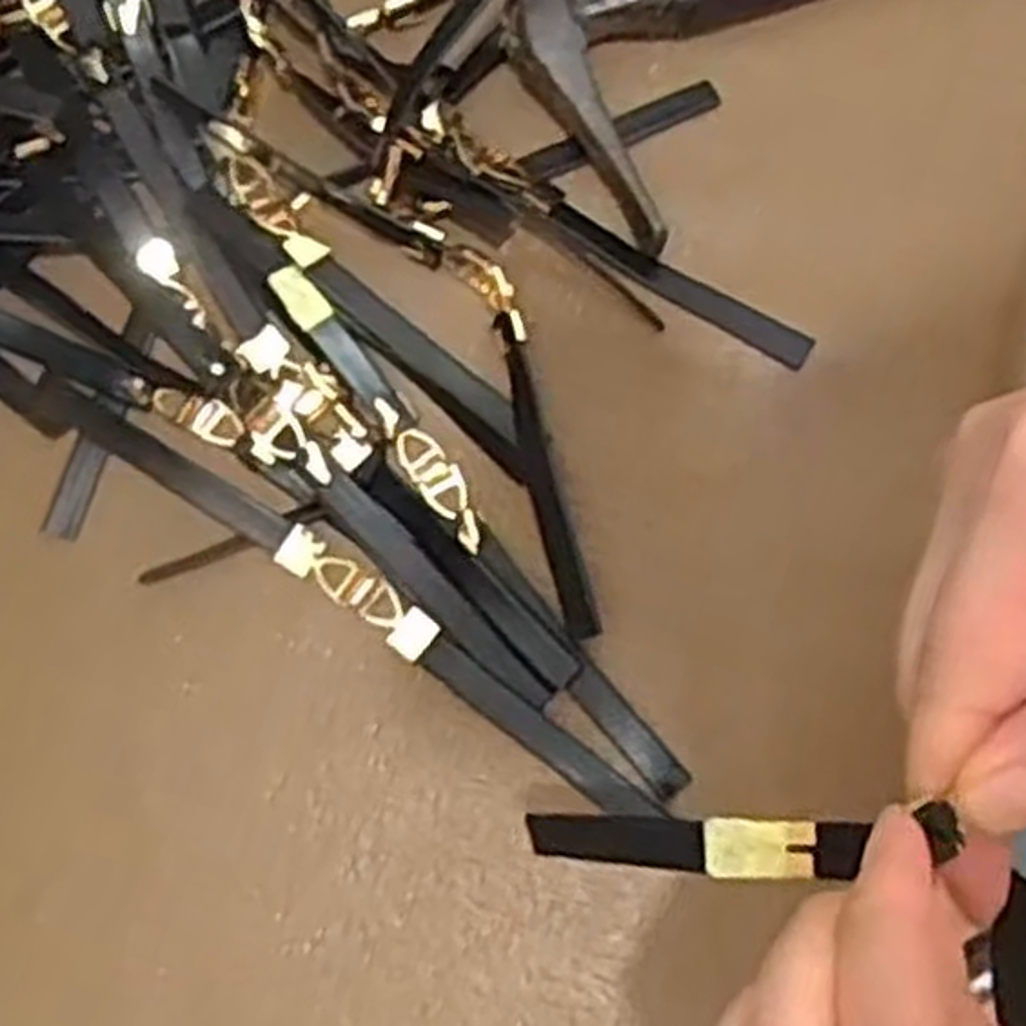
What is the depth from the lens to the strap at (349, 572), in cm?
36.7
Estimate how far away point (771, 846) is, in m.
0.254
